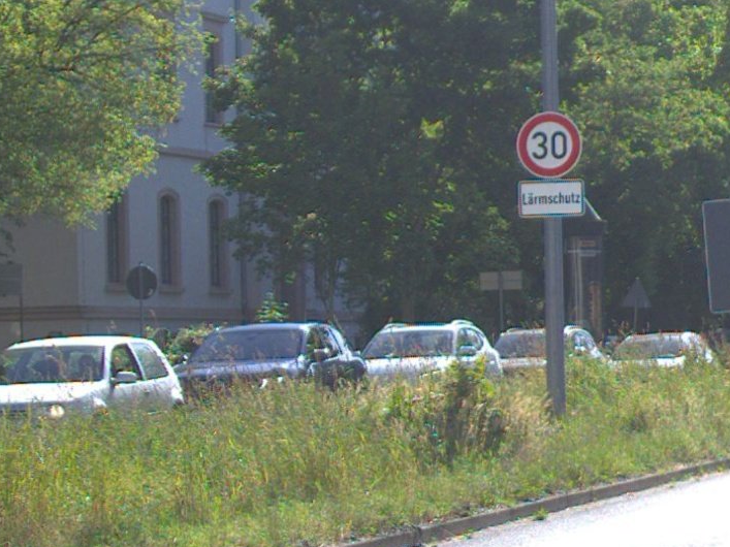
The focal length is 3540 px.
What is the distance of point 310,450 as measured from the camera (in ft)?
79.8

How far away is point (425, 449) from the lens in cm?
2533

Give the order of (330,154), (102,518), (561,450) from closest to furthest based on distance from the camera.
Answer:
(102,518), (561,450), (330,154)

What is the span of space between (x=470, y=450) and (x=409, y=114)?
44446mm

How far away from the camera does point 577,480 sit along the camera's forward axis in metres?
28.1

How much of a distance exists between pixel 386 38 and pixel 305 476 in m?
53.2

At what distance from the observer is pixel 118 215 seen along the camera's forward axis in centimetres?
6934

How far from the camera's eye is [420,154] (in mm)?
71275

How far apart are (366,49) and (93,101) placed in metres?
9.51

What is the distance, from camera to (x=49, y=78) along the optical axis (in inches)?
2433

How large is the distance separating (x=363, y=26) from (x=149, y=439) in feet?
180

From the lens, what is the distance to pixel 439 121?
74447mm

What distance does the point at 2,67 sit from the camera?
62161 mm

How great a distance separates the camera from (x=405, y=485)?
80.9ft

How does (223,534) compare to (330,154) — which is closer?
(223,534)

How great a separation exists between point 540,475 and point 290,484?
5.33m

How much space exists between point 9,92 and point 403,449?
3916 cm

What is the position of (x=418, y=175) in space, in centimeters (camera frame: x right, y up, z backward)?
(107, 194, -7123)

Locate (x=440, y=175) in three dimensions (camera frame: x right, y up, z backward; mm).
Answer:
(1497, 1921, -70446)

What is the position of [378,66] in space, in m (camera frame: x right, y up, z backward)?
(0.30, 4.40, -75.97)

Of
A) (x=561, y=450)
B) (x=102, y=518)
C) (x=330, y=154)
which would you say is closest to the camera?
(x=102, y=518)

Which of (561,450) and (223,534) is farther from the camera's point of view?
(561,450)
